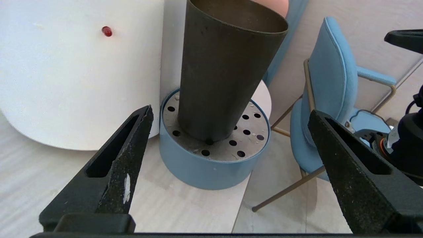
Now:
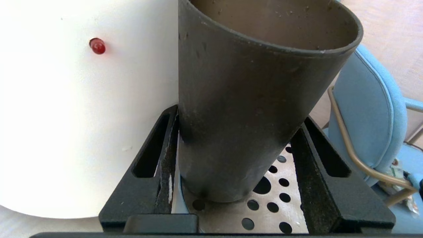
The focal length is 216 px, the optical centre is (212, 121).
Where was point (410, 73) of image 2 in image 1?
[379, 48]
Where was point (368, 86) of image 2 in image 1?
[331, 58]
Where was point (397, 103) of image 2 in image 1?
[350, 73]
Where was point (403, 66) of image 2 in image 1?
[373, 41]
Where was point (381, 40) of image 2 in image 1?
[355, 14]
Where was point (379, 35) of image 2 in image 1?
[354, 9]
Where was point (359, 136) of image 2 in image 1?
[321, 103]
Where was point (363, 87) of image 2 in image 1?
[327, 58]
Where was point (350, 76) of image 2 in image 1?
[320, 48]
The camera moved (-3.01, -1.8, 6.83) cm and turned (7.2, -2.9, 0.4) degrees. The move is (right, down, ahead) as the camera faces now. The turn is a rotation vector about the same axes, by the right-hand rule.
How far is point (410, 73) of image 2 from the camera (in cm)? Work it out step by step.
In image 1: (379, 48)
Lens distortion: small
Without the rotation = (379, 48) rotated by (-7.2, 2.9, -0.4) degrees = (390, 74)
Parallax in x = 390 - 410 = -20 px
Pixels from centre = 390 - 212 = 178 px
Depth = (focal length * move right - pixels from centre * move ahead) / parallax = (216 * (-3.01) - 178 * 6.83) / (-20) = (-650.16 - 1215.74) / (-20) = -1865.9 / (-20) = 93.3 cm
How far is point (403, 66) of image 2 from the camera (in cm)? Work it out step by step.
In image 1: (373, 41)
Lens distortion: small
Without the rotation = (373, 41) rotated by (-7.2, 2.9, -0.4) degrees = (383, 67)
Parallax in x = 383 - 403 = -20 px
Pixels from centre = 383 - 212 = 171 px
Depth = (focal length * move right - pixels from centre * move ahead) / parallax = (216 * (-3.01) - 171 * 6.83) / (-20) = (-650.16 - 1167.93) / (-20) = -1818.09 / (-20) = 90.9 cm
